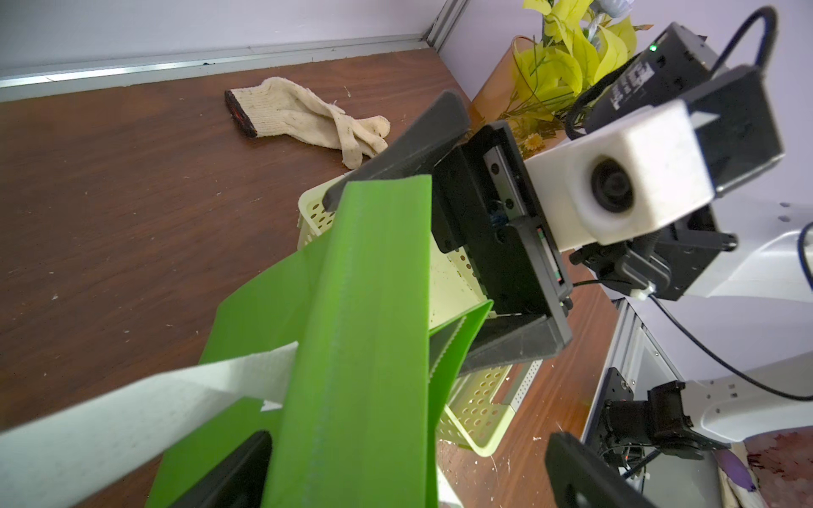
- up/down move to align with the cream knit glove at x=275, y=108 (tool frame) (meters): up by 0.102
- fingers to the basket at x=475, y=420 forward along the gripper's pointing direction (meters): 0.154
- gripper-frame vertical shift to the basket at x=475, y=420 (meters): down by 0.193
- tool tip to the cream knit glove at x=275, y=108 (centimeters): 40.6
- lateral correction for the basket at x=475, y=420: right
